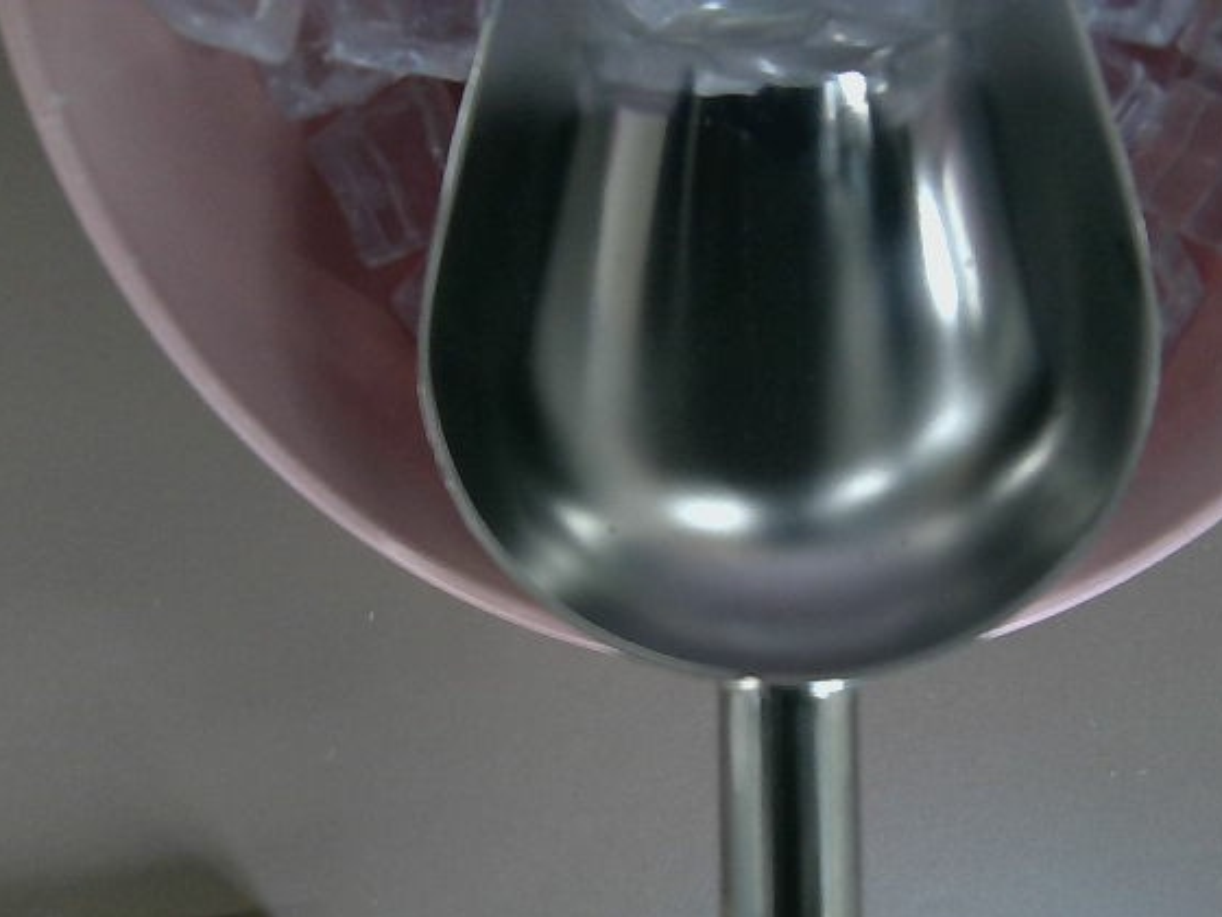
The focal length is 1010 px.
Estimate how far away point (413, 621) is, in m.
0.246
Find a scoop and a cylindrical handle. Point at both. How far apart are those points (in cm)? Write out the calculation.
Scoop: pixel (791, 361), depth ~ 13.2 cm
Cylindrical handle: pixel (791, 841), depth ~ 11.2 cm
Offset across the image ~ 5.7 cm
Depth offset = 13.2 - 11.2 = 2.0 cm
Total distance = sqrt(offset across the image**2 + depth offset**2) = sqrt(5.7**2 + 2.0**2) = 6.0 cm
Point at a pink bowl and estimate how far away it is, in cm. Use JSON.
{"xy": [195, 195], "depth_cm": 16.0}
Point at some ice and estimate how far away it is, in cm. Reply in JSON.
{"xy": [354, 147], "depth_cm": 18.3}
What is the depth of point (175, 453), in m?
0.231
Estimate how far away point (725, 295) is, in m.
0.134
